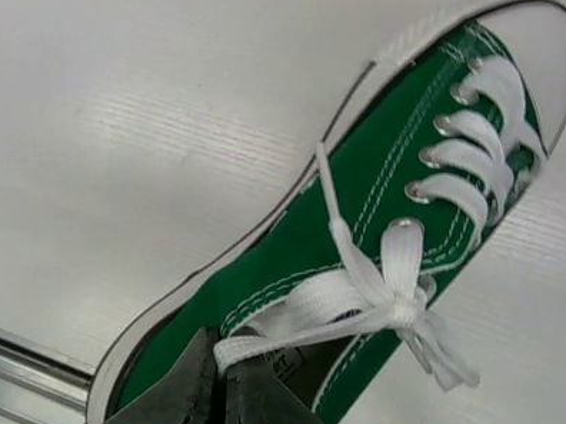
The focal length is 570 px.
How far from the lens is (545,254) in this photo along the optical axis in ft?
1.322

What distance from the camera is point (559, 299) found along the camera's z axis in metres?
0.400

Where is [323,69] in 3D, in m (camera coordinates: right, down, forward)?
(0.029, -0.104, 0.428)

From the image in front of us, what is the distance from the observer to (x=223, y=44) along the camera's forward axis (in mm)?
437

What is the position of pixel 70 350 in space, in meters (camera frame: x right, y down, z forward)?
(-0.171, 0.111, 0.437)

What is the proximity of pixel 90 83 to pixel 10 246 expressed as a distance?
0.482 ft

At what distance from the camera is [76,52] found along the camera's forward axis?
1.476 ft

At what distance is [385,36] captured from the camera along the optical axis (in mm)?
425

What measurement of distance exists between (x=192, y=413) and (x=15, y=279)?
1.368 feet

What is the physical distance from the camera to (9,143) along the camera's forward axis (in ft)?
1.484

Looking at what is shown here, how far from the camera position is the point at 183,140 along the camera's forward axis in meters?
0.436

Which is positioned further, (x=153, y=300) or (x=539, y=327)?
(x=153, y=300)

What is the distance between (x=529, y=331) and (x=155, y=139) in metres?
0.309

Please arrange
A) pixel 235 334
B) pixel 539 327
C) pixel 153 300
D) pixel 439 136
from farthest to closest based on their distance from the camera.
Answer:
pixel 153 300
pixel 539 327
pixel 439 136
pixel 235 334

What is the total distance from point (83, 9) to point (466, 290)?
363mm

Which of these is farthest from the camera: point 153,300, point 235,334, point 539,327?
point 153,300

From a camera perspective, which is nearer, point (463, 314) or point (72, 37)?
point (463, 314)

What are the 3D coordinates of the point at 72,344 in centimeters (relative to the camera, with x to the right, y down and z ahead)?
(-17.0, 10.7, 43.7)

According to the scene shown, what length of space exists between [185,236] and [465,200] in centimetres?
27.9

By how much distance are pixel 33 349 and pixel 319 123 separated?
0.290 meters

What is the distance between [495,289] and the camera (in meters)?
0.405

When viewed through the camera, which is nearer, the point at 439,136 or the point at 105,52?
the point at 439,136

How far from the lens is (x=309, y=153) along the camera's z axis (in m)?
0.425
